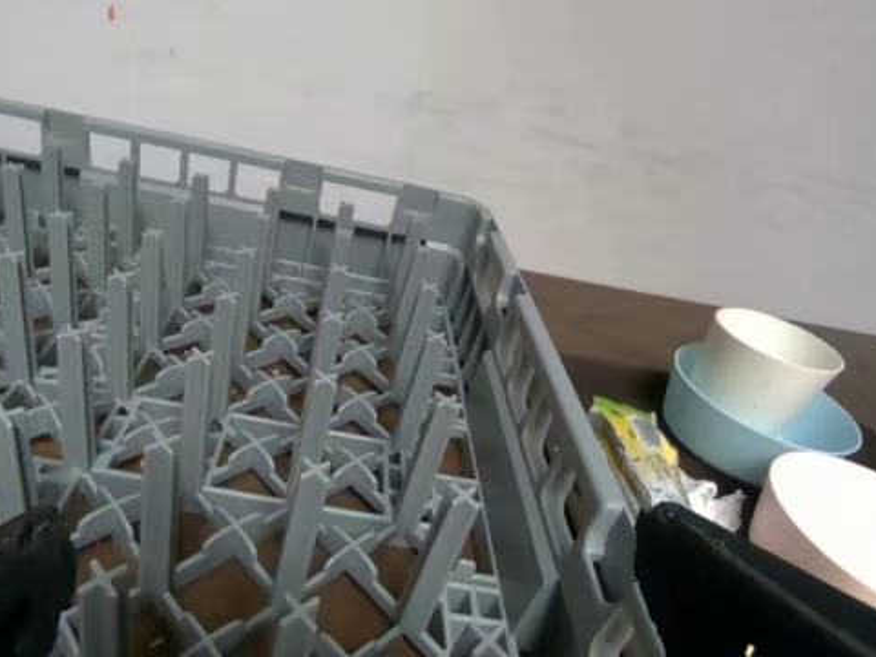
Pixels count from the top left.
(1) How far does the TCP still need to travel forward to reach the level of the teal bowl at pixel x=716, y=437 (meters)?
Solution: 0.244 meters
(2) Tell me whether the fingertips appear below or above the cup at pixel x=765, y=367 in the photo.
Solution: below
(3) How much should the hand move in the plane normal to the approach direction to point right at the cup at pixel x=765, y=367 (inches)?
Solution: 10.2 inches right and 4.4 inches down
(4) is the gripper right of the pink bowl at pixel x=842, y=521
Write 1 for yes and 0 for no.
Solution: 0
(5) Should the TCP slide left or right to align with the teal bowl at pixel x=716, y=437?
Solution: right
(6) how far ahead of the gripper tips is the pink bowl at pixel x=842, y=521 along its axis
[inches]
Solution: 7.7 inches
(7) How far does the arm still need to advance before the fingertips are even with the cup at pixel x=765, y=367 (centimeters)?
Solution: 24.8 centimeters
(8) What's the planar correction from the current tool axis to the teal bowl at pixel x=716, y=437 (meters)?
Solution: 0.239 meters right and 0.160 meters down
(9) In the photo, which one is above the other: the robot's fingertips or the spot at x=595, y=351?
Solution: the spot at x=595, y=351
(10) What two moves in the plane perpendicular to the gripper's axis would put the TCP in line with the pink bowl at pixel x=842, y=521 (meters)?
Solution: 0.295 meters right and 0.186 meters down
